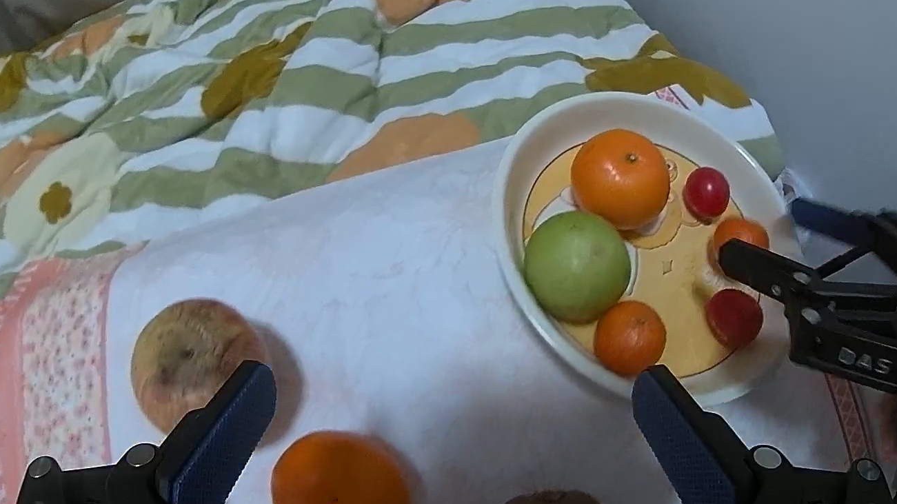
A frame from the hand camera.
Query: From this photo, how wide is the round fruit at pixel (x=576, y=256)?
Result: 4.9 cm
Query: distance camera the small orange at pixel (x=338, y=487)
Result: 13.9 cm
